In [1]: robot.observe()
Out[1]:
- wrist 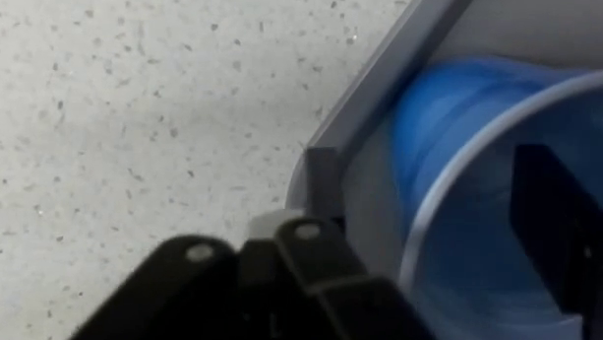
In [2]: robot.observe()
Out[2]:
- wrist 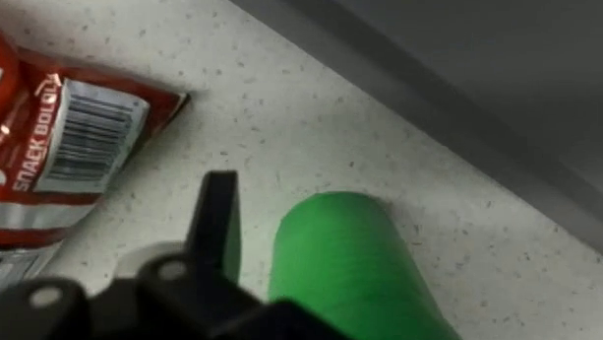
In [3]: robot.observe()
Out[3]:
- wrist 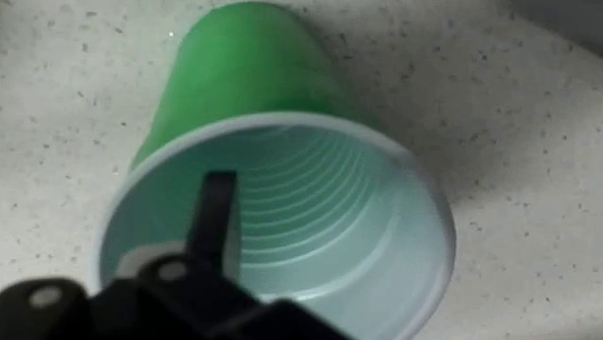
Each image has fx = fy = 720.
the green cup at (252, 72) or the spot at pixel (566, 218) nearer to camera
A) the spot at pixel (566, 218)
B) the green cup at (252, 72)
B
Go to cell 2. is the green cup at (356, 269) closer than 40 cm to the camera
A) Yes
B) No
A
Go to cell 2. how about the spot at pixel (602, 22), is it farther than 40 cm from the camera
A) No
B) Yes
A
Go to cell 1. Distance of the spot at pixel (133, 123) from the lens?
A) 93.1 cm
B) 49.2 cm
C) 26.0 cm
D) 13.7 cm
C
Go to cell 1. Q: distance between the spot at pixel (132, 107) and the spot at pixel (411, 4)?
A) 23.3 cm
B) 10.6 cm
B
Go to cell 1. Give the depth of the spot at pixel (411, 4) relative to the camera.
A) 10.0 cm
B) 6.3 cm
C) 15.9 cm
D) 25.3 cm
D
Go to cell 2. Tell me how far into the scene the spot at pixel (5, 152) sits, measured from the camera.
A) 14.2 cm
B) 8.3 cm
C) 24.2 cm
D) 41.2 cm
C
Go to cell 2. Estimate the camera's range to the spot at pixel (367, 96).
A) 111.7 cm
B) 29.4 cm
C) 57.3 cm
B
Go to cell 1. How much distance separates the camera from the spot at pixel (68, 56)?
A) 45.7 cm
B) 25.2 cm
B
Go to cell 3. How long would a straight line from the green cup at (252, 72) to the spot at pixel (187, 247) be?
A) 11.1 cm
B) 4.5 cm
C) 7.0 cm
C
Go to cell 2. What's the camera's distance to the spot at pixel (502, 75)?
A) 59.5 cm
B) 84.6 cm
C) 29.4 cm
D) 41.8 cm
C
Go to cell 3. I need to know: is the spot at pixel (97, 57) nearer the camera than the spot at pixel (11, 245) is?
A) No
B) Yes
B
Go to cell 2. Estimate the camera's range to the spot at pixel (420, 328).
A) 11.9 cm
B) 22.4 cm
B
